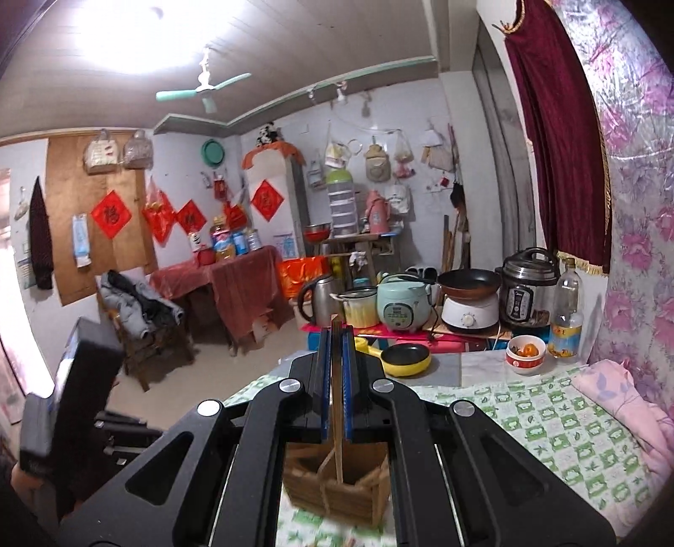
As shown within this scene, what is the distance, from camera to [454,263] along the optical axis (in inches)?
87.85

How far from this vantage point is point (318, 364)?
0.093 metres

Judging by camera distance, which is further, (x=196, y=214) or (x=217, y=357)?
(x=196, y=214)

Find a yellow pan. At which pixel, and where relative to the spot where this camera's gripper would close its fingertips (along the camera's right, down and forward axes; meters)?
(406, 358), offset (0.198, 0.220, 0.569)

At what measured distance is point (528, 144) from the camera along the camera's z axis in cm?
88.1

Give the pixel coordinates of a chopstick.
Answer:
(338, 425)

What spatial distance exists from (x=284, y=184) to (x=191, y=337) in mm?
1766

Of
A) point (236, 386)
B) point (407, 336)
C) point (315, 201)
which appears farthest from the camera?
point (315, 201)

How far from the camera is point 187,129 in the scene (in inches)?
86.91

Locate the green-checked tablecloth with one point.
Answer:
[547, 425]

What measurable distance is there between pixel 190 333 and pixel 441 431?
263.0 centimetres

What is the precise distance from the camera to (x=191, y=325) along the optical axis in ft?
7.288

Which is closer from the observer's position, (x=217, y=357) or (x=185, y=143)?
(x=217, y=357)

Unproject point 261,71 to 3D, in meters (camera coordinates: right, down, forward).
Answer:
(-0.610, -1.584, 1.561)

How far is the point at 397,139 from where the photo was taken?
221.4cm

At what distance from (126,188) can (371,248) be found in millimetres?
2387

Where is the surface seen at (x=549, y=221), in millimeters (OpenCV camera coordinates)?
(832, -186, 757)

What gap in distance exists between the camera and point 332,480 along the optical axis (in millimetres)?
236

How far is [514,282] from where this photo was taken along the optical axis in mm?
752

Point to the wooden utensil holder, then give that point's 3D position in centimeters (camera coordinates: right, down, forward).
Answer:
(334,490), at (-0.4, 27.1, 23.2)

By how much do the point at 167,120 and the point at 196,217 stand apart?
3.765ft
